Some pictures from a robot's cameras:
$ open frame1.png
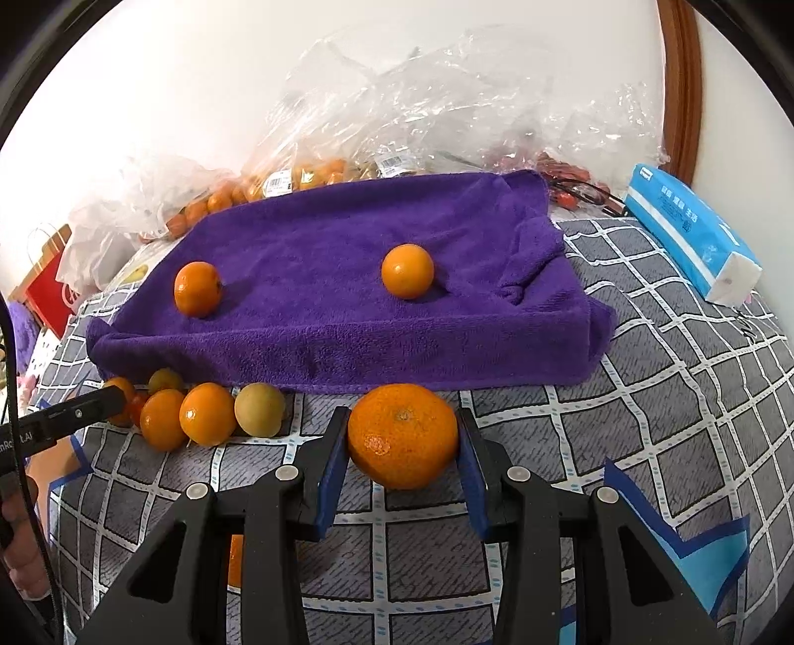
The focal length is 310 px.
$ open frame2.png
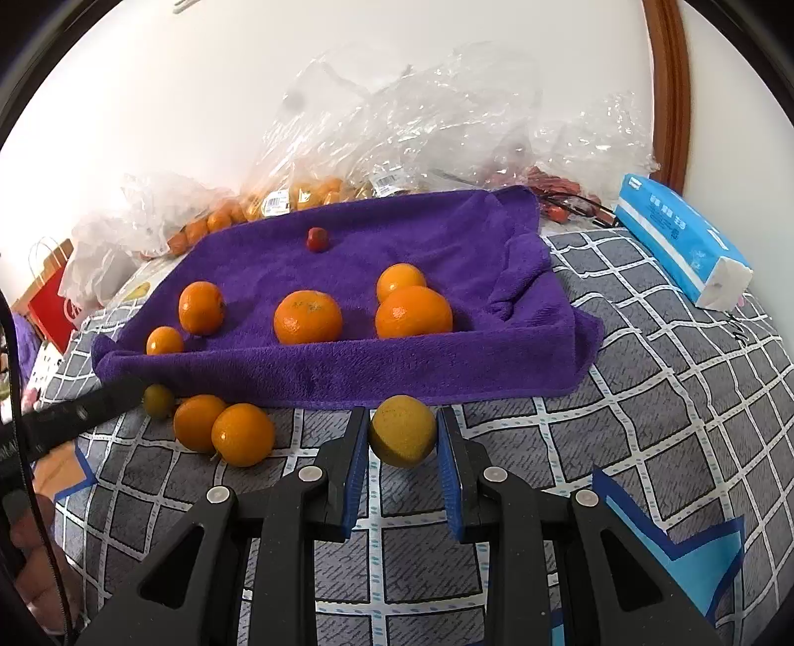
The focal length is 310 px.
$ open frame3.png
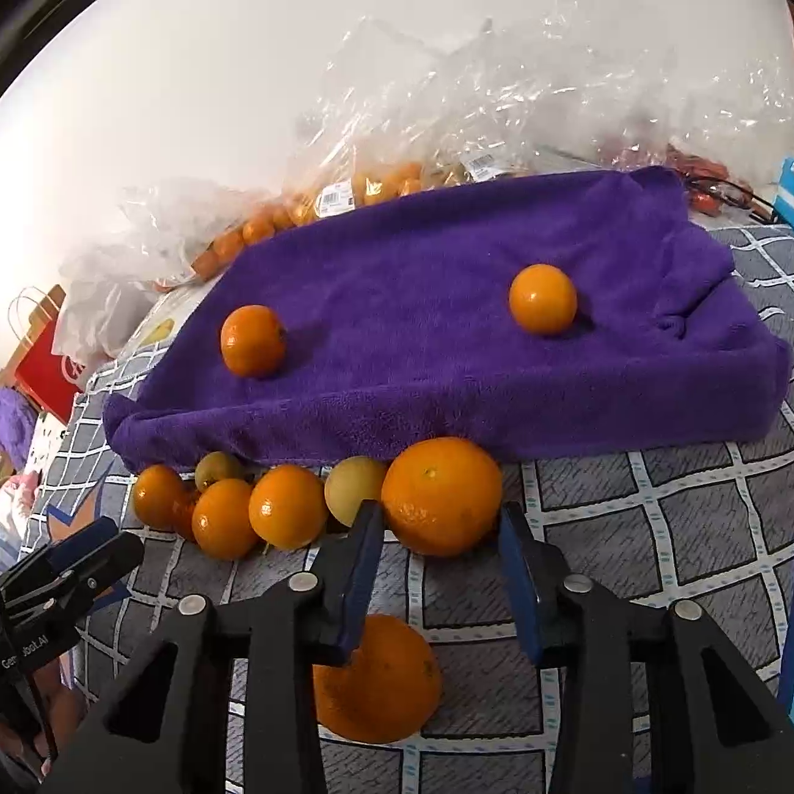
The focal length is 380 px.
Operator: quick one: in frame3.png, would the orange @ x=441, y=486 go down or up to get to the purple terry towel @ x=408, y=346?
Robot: up
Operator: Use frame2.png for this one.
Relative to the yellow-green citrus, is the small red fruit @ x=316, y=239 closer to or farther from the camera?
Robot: farther
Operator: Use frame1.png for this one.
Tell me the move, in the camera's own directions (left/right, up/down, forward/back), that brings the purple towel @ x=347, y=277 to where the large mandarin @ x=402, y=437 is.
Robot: right by 1.5 inches, down by 2.9 inches, back by 4.6 inches
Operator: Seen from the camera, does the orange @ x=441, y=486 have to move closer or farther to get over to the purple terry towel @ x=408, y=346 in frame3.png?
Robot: farther
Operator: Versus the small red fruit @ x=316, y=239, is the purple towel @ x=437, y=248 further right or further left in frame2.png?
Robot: right
